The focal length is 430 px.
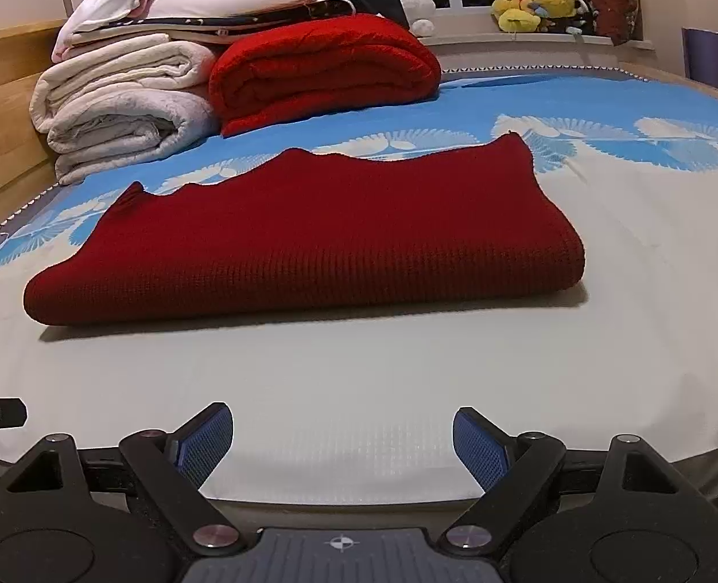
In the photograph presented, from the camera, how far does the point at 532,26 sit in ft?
4.121

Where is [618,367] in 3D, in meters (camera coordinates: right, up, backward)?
(0.173, -0.049, -0.244)

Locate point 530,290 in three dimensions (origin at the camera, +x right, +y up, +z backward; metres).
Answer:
(0.125, 0.002, -0.296)

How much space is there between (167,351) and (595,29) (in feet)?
5.934

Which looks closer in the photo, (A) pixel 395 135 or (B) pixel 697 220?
(B) pixel 697 220

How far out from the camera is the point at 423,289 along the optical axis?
308 mm

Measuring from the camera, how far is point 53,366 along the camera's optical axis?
344 millimetres

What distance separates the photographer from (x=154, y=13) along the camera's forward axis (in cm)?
92.8

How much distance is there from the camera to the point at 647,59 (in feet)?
3.970

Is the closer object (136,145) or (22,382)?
(22,382)

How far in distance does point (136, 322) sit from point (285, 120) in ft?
2.598

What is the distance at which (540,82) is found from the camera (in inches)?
42.32

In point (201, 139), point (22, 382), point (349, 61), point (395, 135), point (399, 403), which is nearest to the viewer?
point (399, 403)

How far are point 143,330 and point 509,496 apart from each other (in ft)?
1.230

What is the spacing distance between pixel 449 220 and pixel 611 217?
21.5 centimetres

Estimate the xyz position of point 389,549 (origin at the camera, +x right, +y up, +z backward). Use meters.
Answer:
(0.005, -0.037, -0.053)

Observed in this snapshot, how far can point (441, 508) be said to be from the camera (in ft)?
0.620

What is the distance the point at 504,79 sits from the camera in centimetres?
106.6

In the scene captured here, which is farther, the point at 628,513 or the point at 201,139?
the point at 201,139

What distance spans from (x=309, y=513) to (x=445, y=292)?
0.181 metres

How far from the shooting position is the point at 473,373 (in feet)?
0.871

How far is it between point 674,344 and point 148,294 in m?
0.417

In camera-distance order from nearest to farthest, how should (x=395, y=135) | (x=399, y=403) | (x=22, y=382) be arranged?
(x=399, y=403)
(x=22, y=382)
(x=395, y=135)
